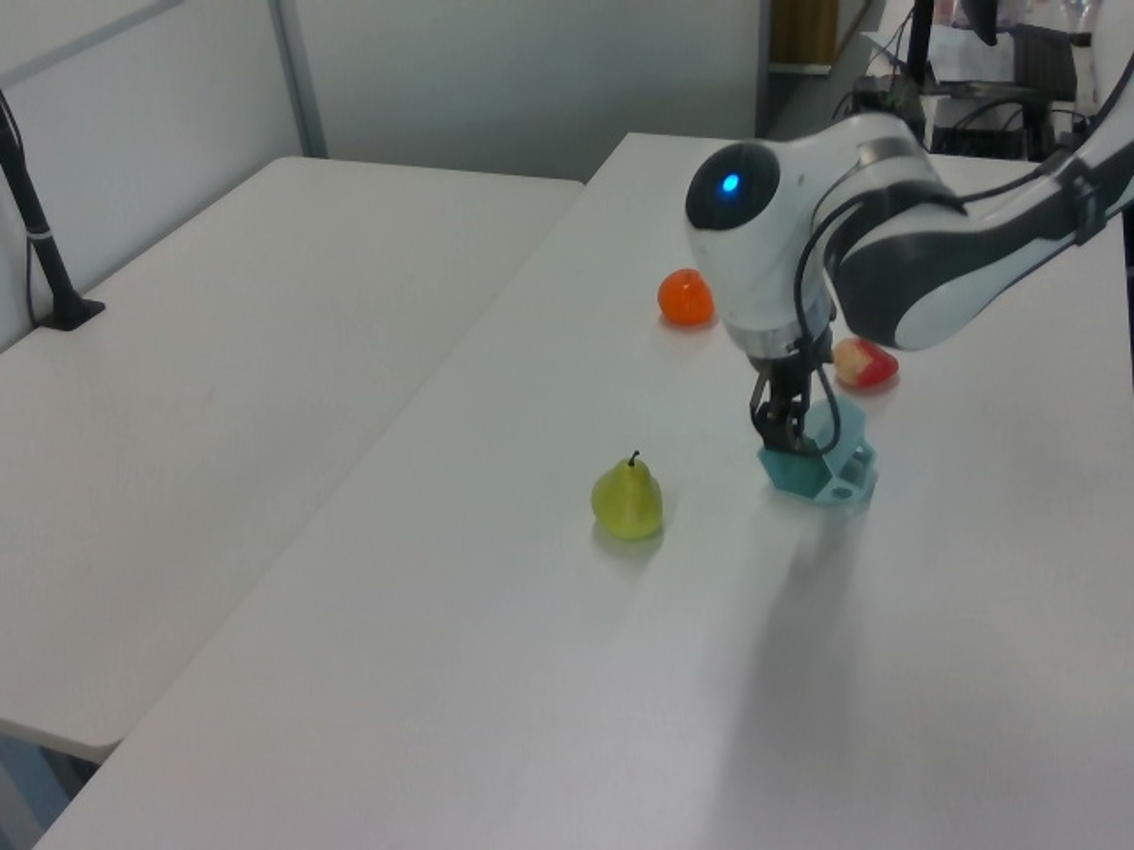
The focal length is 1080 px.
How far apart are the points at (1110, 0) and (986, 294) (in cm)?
21.6
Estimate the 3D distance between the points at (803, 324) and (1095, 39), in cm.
27.6
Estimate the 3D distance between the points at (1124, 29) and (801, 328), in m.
0.292
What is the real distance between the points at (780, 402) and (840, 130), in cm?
25.4
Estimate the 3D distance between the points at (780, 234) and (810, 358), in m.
0.177
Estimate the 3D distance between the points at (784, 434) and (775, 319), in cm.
15.0
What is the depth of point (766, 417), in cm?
93.1
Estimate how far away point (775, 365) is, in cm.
90.1
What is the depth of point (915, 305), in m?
0.708
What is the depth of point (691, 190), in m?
0.761
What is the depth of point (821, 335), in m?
0.889
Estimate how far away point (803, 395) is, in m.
0.954
